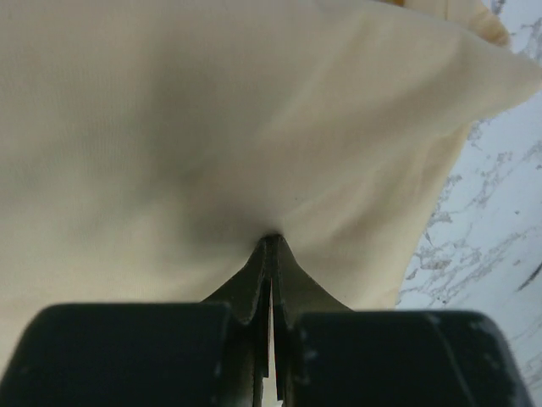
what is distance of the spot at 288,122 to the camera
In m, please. 0.138 meters.
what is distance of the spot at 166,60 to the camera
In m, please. 0.119 meters.
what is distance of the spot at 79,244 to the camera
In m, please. 0.143 meters.
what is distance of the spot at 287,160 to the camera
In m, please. 0.144 meters.
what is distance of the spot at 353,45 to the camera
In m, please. 0.126 meters.
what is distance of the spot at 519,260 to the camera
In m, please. 0.280 meters.
